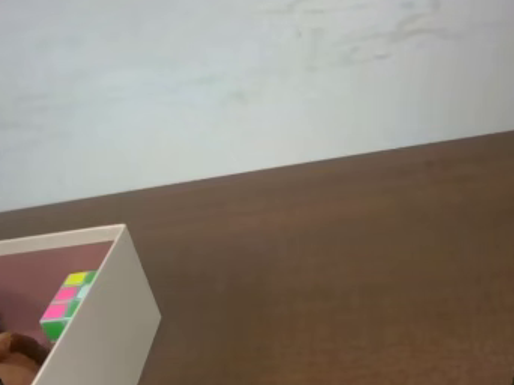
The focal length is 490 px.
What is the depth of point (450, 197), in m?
0.477
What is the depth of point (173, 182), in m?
0.647
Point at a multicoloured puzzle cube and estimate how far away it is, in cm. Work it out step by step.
Location: (68, 292)
Endpoints: (47, 334), (85, 271)
Apparent span = sqrt((85 - 47)^2 + (334 - 271)^2) = 74 px
True span: about 5.6 cm
Distance = focal length * true span / apparent span = 490 * 5.6 / 74 = 37.1 cm
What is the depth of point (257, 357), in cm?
34.5
